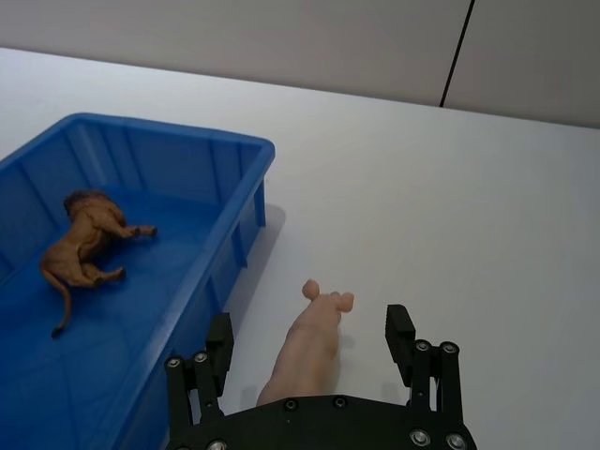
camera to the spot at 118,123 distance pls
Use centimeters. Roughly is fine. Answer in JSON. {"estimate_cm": 30}
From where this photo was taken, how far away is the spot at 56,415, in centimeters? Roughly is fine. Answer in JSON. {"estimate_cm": 21}
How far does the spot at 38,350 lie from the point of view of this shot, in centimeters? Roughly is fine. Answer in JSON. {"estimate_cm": 23}
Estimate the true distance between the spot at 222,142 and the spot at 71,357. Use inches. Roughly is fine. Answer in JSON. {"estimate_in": 7}
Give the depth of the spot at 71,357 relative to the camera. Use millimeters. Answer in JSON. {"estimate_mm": 231}
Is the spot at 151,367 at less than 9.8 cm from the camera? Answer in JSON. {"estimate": false}
